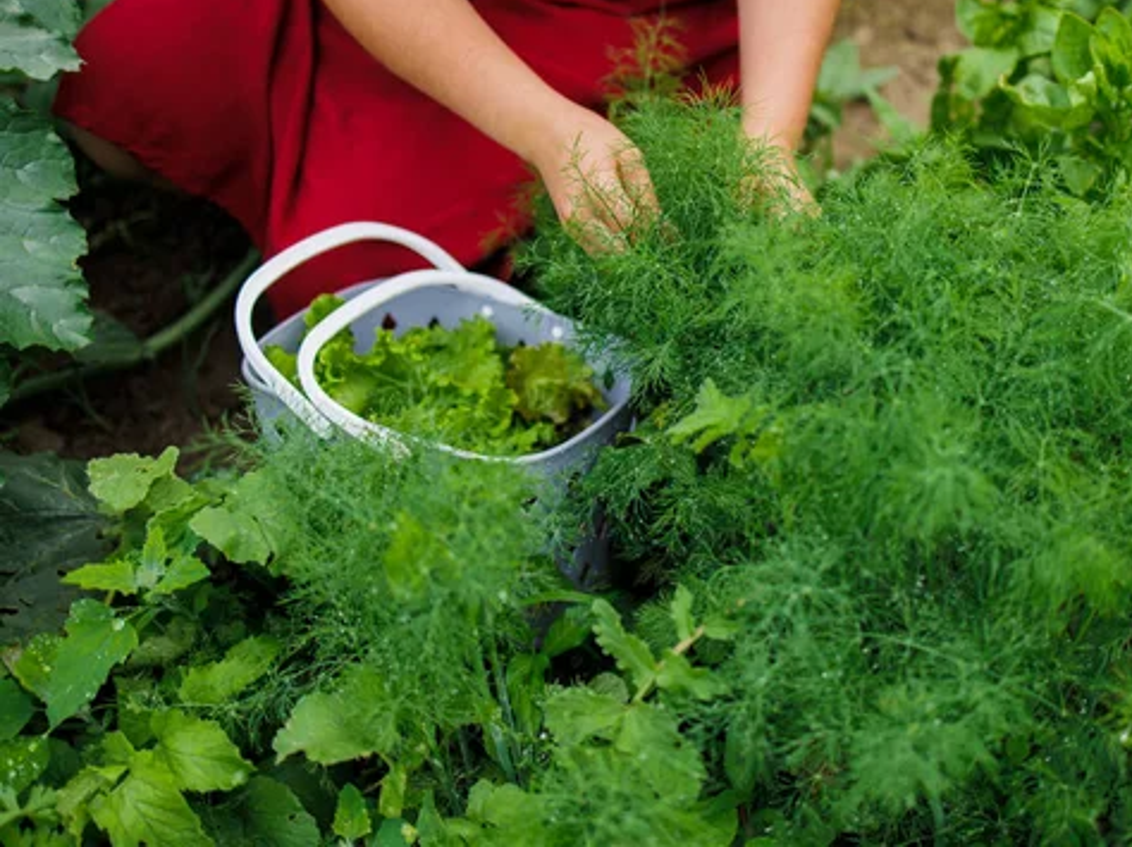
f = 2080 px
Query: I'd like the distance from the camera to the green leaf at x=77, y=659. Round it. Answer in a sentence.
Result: Relative to the camera, the green leaf at x=77, y=659 sits at a depth of 1.3 metres.
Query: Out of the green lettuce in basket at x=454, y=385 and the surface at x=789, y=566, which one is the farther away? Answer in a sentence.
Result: In terms of distance to the camera, between the green lettuce in basket at x=454, y=385 and the surface at x=789, y=566 the larger belongs to the green lettuce in basket at x=454, y=385.
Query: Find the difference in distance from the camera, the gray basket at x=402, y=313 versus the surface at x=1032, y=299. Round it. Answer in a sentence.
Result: Compared with the surface at x=1032, y=299, the gray basket at x=402, y=313 is farther from the lens by 0.3 metres.
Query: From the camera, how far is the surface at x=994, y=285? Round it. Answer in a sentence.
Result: Seen from the camera, the surface at x=994, y=285 lies at a depth of 1.3 metres.
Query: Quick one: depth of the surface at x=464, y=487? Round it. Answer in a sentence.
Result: Judging by eye, the surface at x=464, y=487 is 1.2 metres from the camera.
